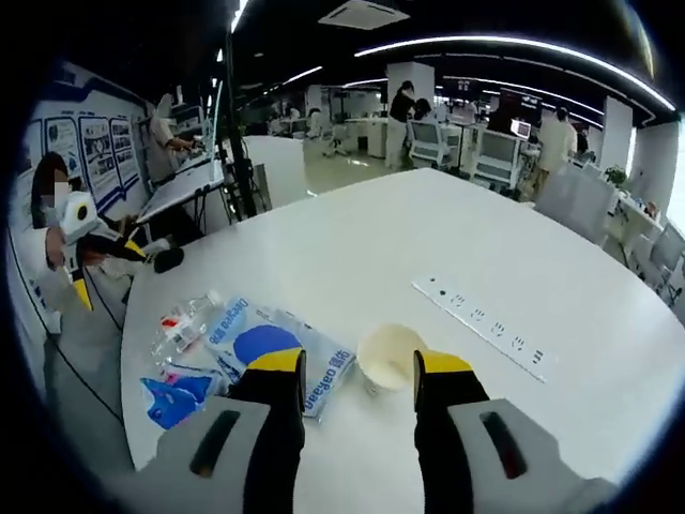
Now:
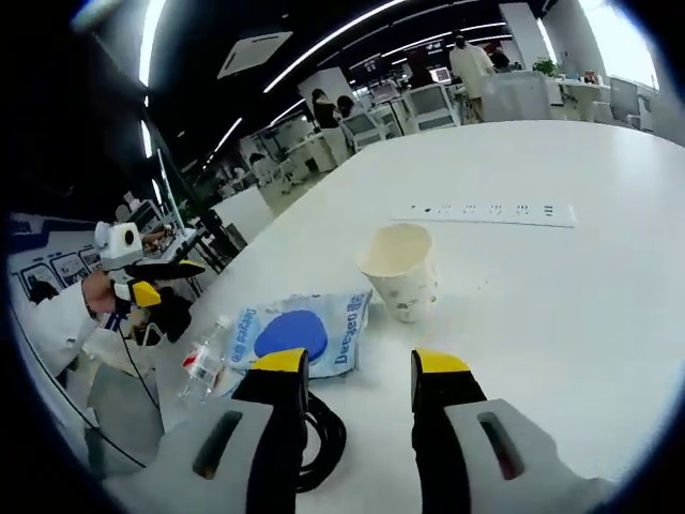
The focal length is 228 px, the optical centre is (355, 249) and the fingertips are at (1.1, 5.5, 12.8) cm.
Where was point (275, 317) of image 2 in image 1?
[263, 324]
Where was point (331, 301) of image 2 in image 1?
[319, 341]
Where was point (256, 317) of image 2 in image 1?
[245, 311]
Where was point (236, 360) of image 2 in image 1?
[213, 341]
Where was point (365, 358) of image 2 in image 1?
[327, 415]
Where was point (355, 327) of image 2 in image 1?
[330, 383]
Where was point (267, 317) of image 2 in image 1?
[255, 318]
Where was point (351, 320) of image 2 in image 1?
[329, 375]
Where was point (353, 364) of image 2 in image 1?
[315, 415]
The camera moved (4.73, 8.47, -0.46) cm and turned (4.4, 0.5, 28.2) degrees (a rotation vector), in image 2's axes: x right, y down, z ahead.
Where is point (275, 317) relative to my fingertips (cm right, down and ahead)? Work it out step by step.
In image 1: (263, 324)
Lens distortion: too large to triangulate
Depth by eye ≈ 28.8 cm
Right of the camera ≈ -10.9 cm
Down from the camera ≈ 9.3 cm
From the fingertips = (right, down, depth) − fingertips = (-10.9, 9.3, 28.8) − (1.1, 5.5, 12.8) = (-12.0, 3.8, 16.0) cm
Between the fingers? no
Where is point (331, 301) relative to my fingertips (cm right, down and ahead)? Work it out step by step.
In image 1: (319, 341)
Lens distortion: too large to triangulate
Depth by eye ≈ 26.7 cm
Right of the camera = (x − centre x) × depth / focal length = (331 − 355) × 26.7 / 228 = -2.8 cm
Down from the camera = (y − centre y) × depth / focal length = (301 − 249) × 26.7 / 228 = 6.1 cm
From the fingertips = (right, down, depth) − fingertips = (-2.8, 6.1, 26.7) − (1.1, 5.5, 12.8) = (-3.9, 0.6, 13.9) cm
Between the fingers? no
